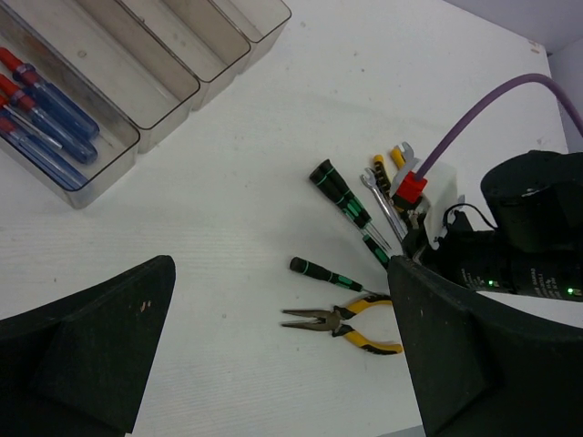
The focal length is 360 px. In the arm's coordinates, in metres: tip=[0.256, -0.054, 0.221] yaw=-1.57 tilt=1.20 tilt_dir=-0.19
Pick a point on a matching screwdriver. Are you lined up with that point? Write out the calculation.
Matching screwdriver: at (301, 266)
Going straight down, the gripper lands at: (185, 297)
Error right in the picture ~ 0.119 m
Error up in the picture ~ 0.036 m
Picture right, in the arm's axes = (cos(yaw), sin(yaw)) = (cos(-1.57), sin(-1.57)) = (0.001, -1.000)
Picture up, in the arm's axes = (-sin(yaw), cos(yaw)) = (1.000, 0.001)
Move = error right * picture right + error up * picture up = 0.119 * (0.001, -1.000) + 0.036 * (1.000, 0.001) = (0.036, -0.119) m
Goal = tip + move = (0.256, -0.054) + (0.036, -0.119) = (0.292, -0.173) m
Distance to move = sqrt(0.036**2 + (-0.119)**2) = 0.124 m
Lined up (within 0.02 m)? 0.124 >= 0.02, so no
